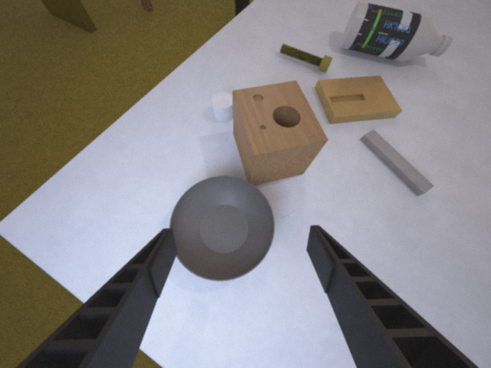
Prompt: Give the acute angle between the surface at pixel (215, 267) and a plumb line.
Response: 45 deg

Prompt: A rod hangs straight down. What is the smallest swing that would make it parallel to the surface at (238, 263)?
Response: 45 deg

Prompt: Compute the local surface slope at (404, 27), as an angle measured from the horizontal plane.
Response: 45 deg

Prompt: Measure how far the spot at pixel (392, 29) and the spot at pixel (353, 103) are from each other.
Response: 0.16 m

